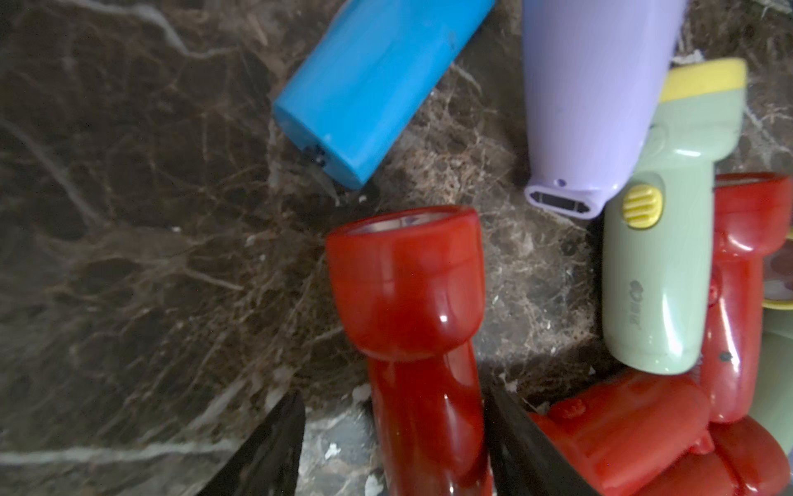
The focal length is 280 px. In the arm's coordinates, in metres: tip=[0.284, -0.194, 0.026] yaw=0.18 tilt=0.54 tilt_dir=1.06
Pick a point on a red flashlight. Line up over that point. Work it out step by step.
Red flashlight: at (406, 261)
Going straight down, the gripper lands at: (393, 405)
Gap right in the picture ≈ -0.006 m, after correcting for the viewing angle (in raw pixels, the point is right of the landing spot)
Gap up in the picture ≈ 0.049 m
Picture right, in the arm's axes = (cos(yaw), sin(yaw)) = (cos(0.18), sin(0.18)) = (0.984, 0.179)
Picture up, in the arm's axes = (-sin(yaw), cos(yaw)) = (-0.179, 0.984)
Move = gap right × picture right + gap up × picture up = -0.006 × (0.984, 0.179) + 0.049 × (-0.179, 0.984) = (-0.015, 0.047) m
New position = tip + move = (0.284, -0.194) + (-0.015, 0.047) = (0.269, -0.147) m
Distance to move = √((-0.015)² + 0.047²) = 0.049 m
Lined up to begin with (within 0.02 m)? 0.049 ≥ 0.02, so no
